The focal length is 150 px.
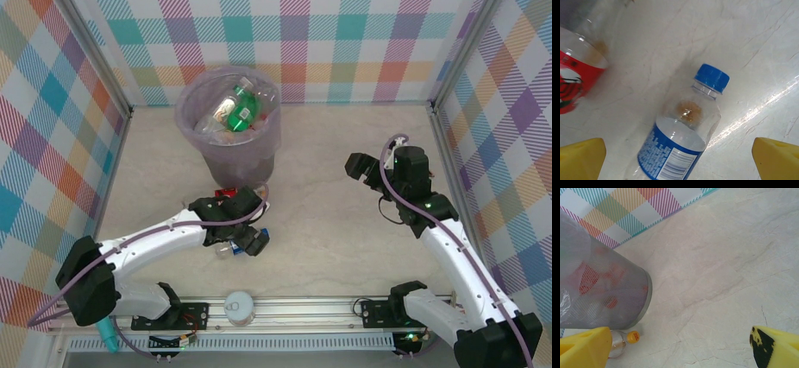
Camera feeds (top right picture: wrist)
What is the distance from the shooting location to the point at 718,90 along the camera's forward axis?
129 mm

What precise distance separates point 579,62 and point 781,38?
20.5 cm

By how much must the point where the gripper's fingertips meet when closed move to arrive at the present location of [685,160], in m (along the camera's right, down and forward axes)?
(0.006, 0.024, 0.031)

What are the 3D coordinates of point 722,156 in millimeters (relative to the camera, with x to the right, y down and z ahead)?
(56, 80, 177)

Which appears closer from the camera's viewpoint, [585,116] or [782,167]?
[782,167]

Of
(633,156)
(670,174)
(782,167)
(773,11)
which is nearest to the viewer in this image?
(782,167)

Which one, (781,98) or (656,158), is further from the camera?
(781,98)

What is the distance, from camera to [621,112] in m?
0.187

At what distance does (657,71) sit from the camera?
0.178 metres

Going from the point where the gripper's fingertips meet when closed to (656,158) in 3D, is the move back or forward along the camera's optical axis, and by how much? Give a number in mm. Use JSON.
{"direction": "forward", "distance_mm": 32}

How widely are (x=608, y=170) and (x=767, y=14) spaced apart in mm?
273

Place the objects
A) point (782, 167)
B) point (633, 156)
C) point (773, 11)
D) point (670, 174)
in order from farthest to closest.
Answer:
1. point (633, 156)
2. point (773, 11)
3. point (670, 174)
4. point (782, 167)

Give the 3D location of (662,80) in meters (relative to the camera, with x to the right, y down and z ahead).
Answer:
(-0.018, -0.013, 0.178)

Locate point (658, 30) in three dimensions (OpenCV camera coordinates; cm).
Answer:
(-2.3, -7.0, 17.3)

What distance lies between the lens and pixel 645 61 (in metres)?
0.178

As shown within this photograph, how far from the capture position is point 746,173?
17.6cm

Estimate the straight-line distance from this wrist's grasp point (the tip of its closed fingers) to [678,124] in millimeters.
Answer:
42

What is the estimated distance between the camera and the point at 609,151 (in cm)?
19.4

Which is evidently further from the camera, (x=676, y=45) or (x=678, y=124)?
(x=676, y=45)

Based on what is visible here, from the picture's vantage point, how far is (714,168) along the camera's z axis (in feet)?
0.590

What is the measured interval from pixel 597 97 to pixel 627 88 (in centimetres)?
4.3

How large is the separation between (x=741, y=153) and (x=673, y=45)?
151 mm

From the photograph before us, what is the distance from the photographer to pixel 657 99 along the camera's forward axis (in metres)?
0.181

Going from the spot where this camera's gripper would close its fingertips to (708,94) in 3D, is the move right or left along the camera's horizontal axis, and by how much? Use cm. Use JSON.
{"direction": "right", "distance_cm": 2.8}

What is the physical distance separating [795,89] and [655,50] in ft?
0.545

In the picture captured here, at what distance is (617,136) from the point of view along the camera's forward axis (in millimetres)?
191
